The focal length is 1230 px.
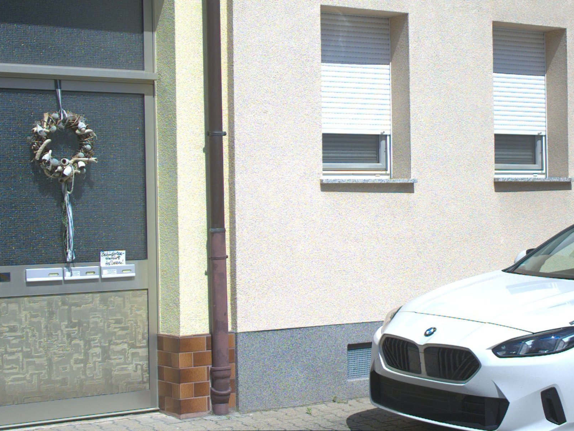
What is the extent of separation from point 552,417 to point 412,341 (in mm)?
1065

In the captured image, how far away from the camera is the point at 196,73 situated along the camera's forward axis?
8431mm

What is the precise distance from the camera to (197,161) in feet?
27.8

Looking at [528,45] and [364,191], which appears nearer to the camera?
[364,191]

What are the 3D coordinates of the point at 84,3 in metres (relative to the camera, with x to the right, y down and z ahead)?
(-1.39, -1.45, 8.47)

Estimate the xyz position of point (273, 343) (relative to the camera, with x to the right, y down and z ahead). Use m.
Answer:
(-0.09, 0.90, 8.70)

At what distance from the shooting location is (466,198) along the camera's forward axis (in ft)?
31.9

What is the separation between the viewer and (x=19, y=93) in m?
8.07

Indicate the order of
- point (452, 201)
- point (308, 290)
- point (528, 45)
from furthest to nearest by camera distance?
1. point (528, 45)
2. point (452, 201)
3. point (308, 290)

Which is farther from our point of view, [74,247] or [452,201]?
[452,201]

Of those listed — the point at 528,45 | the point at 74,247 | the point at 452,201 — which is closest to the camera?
the point at 74,247

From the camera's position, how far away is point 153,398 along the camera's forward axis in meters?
8.57

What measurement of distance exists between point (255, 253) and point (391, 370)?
4.84 feet

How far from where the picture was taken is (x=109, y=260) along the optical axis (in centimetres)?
833

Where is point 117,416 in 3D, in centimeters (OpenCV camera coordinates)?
(-117, 137, 850)

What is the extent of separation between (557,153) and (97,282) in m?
4.36

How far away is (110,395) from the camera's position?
8425mm

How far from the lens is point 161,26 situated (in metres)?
8.61

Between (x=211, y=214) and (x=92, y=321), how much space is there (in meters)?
1.09

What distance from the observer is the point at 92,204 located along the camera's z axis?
8.34 m

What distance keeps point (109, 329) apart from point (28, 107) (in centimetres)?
159

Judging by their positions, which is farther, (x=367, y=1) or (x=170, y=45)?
(x=367, y=1)

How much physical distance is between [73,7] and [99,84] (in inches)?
21.2
